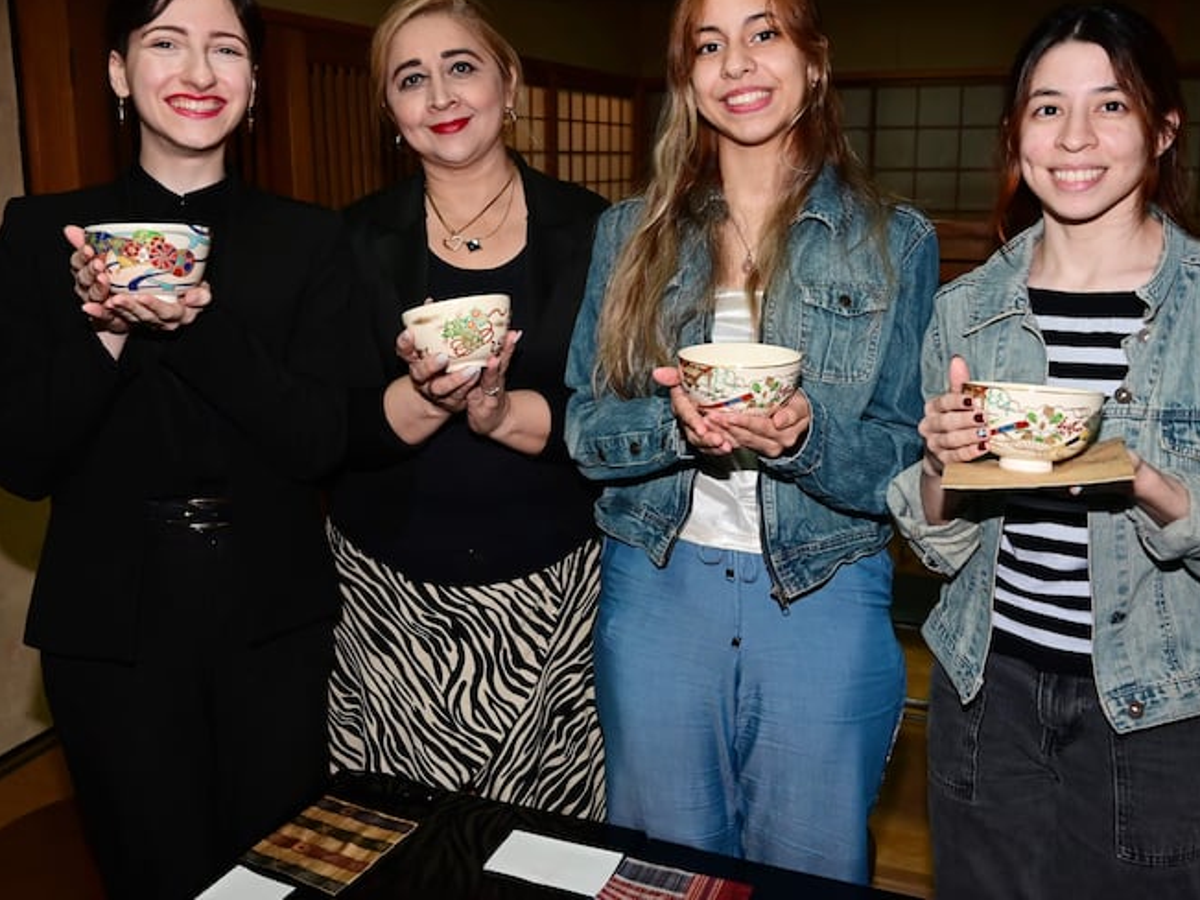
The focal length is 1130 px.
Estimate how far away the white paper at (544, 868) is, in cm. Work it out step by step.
Endpoints: (495, 849), (612, 876)
Physical span ~ 13.6 cm
Apparent span = sqrt((612 - 495)**2 + (876 - 849)**2) = 120 px
Depth = focal length * physical span / apparent span = 1130 * 13.6 / 120 = 128.1 cm
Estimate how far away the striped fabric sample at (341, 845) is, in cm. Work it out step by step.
Endpoints: (244, 863), (416, 824)
Physical span ~ 20.8 cm
Apparent span = sqrt((416 - 244)**2 + (863 - 824)**2) = 176 px
Depth = focal length * physical span / apparent span = 1130 * 20.8 / 176 = 133.5 cm
